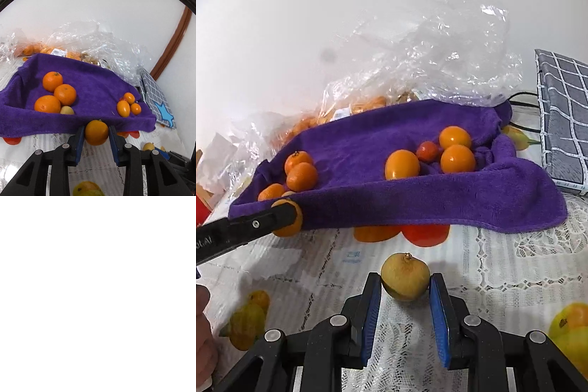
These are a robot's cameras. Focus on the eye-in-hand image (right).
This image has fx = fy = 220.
Operator: What's nearer the camera in this picture, the small yellow-brown fruit at (405, 275) or the towel at (436, 199)?
Robot: The small yellow-brown fruit
Operator: I'm curious how wide the small yellow-brown fruit at (405, 275) is. (Unit: mm)
Robot: 27 millimetres
